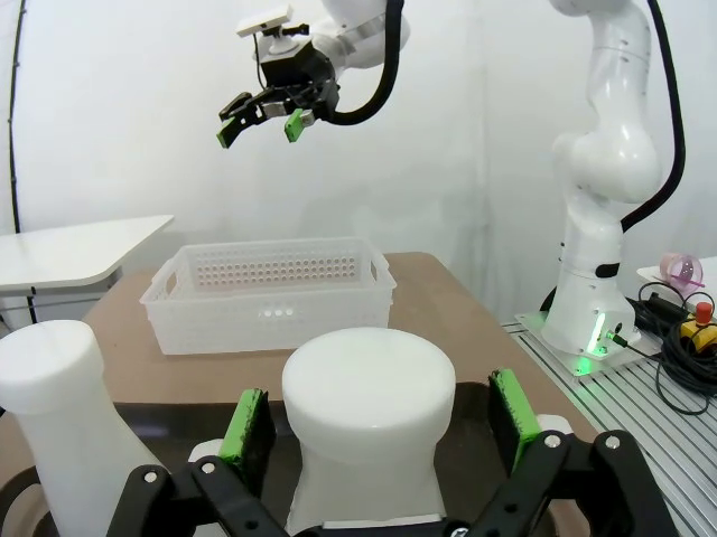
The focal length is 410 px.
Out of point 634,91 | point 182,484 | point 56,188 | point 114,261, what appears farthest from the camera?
point 56,188

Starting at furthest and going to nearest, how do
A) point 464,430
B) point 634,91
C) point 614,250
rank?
point 614,250
point 634,91
point 464,430

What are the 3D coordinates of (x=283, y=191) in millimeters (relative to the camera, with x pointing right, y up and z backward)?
(-246, 275, -1315)

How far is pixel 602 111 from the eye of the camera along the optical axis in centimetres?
53.0

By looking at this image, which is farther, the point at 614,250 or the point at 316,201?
the point at 316,201

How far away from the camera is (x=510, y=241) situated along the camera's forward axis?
57.75 inches

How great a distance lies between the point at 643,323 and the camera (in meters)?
0.744

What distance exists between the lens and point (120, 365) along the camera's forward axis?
402mm

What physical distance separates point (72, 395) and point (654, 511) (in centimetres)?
17.7

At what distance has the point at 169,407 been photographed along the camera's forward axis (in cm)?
31.1

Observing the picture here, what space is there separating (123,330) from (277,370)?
23.6cm

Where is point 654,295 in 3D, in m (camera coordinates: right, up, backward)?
(0.725, -0.052, -0.806)

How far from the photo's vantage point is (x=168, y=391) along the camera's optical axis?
36.7cm

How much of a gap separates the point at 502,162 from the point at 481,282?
0.476 m

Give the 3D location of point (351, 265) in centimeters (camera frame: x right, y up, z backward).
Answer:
(-1.1, 1.4, -63.0)

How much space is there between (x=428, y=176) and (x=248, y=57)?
0.731m

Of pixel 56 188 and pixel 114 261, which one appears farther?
pixel 56 188

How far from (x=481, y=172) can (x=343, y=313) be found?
113.1 centimetres

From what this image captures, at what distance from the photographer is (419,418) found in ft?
0.345

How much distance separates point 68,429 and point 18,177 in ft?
5.257

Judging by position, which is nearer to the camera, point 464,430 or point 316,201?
point 464,430

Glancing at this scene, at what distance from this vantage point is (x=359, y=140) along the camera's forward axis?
1293mm

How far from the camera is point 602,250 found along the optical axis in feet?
1.977
